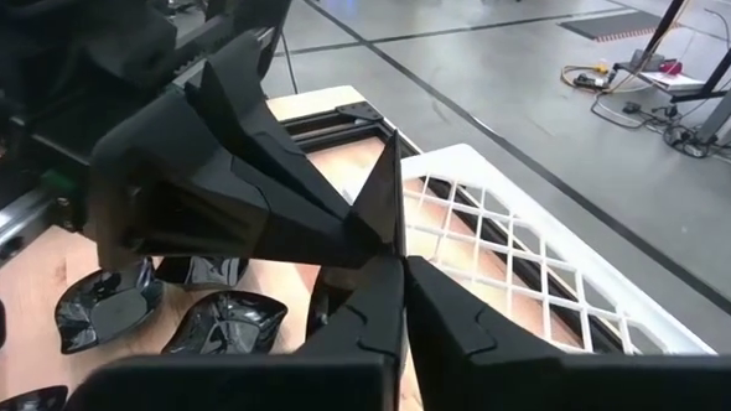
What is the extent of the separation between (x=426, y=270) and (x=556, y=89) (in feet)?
10.576

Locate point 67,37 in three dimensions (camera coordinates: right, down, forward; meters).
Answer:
(-0.085, -0.048, 0.113)

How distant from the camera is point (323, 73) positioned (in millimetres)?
2764

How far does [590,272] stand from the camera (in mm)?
298

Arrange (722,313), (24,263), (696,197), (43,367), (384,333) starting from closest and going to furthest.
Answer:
(384,333) → (43,367) → (24,263) → (722,313) → (696,197)

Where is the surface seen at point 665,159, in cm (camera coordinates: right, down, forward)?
(173.9, -26.9, 231.3)

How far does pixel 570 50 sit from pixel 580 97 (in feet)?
3.005

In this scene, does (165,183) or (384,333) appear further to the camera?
(165,183)

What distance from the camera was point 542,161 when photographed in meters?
2.194

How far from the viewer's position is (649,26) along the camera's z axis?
158.60 inches

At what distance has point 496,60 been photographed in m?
3.178

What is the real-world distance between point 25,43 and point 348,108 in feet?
2.026

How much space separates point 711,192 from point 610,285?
2.462m

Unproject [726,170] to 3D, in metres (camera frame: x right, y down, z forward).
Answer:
(2.053, -0.201, 2.273)

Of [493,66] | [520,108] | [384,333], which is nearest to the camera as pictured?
[384,333]

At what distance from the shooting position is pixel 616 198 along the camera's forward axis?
2.004 metres

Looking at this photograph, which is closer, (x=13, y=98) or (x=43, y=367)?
(x=13, y=98)

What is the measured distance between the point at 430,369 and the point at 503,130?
8.251ft

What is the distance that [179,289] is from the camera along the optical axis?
45.0 cm

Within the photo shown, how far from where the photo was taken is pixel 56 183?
0.104m

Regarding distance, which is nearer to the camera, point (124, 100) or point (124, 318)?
point (124, 100)

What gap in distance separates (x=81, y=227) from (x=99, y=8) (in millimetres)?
66

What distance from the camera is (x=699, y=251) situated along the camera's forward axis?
1.773 meters
